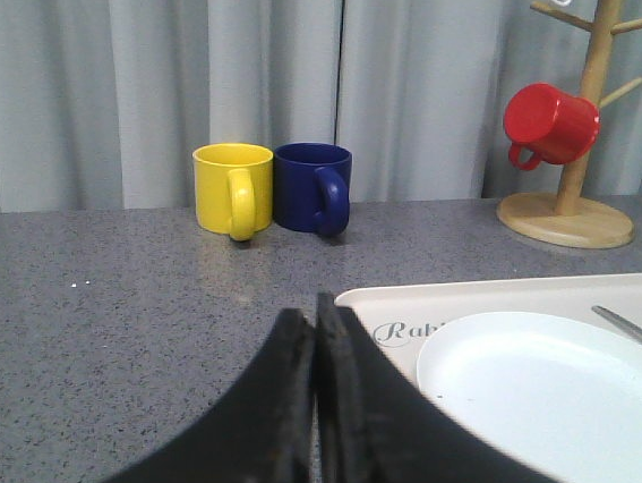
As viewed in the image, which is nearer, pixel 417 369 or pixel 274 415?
pixel 274 415

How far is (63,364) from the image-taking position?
399mm

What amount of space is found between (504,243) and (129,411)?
0.429 meters

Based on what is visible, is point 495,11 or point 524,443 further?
point 495,11

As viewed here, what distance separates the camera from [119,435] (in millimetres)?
340

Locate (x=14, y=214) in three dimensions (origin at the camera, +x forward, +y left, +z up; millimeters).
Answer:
(640, 354, 31)

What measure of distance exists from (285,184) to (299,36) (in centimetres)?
17.2

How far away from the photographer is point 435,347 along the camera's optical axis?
1.341 feet

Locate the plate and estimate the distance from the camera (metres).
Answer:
(550, 396), 0.386 metres

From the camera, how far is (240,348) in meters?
0.423

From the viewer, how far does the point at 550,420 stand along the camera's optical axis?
36.5 cm

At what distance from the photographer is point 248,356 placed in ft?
1.356

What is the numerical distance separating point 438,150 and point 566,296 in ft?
0.883

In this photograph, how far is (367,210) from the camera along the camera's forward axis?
2.279 ft

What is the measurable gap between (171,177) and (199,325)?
0.918ft

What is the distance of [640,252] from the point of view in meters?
0.609

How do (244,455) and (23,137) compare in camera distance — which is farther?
(23,137)

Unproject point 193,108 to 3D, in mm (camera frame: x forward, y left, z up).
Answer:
(661, 154, 160)
